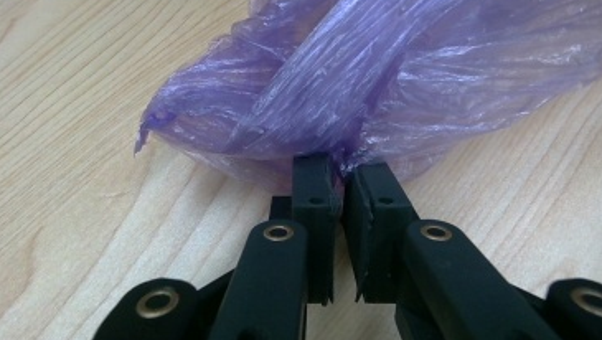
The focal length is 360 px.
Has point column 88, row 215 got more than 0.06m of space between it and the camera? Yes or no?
yes
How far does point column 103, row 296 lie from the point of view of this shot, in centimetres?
11.0cm
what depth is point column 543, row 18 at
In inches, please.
4.5in
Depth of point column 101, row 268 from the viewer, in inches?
4.5in
